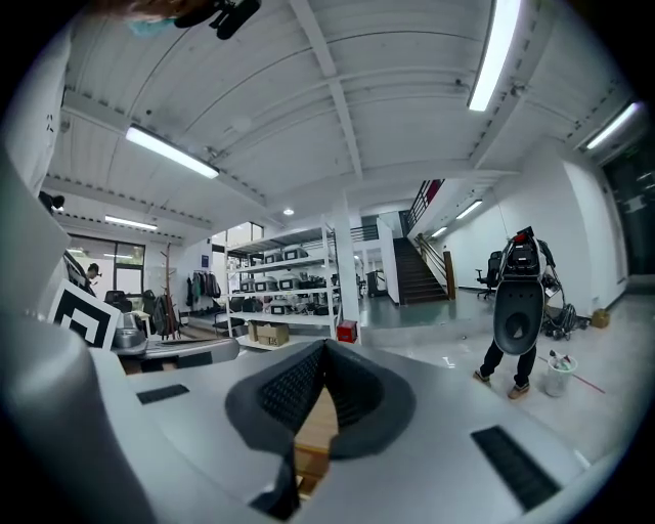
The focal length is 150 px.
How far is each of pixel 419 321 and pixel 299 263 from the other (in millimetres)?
2104

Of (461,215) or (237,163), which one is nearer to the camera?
(237,163)

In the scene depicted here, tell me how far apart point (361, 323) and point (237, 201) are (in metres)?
3.367

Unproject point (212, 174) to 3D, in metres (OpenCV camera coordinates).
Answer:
(-1.402, -1.131, 1.493)

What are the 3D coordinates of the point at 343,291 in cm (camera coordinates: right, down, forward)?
(25.3, 37.2, 227.4)

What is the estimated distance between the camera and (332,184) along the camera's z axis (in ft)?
8.025

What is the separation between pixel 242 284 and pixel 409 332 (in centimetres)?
288.9

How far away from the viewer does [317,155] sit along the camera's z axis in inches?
75.30

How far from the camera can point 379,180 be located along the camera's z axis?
2213mm

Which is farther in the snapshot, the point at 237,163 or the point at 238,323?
the point at 238,323

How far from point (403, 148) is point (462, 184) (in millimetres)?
1607

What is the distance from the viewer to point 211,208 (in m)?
2.792

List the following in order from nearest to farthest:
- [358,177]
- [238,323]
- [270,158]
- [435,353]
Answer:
[435,353], [270,158], [358,177], [238,323]

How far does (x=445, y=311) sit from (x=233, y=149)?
13.942ft

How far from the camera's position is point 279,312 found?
2.293 meters

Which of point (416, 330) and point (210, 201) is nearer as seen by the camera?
point (416, 330)

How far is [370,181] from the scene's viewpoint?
7.388 ft

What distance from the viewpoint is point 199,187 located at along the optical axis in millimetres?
2075

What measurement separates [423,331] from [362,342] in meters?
0.927

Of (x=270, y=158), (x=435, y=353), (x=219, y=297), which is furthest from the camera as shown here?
(x=219, y=297)

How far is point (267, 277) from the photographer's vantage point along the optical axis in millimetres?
2334

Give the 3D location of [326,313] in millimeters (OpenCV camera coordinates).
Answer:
(10, 687, 2187)

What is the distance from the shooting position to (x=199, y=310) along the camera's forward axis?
418.2 centimetres
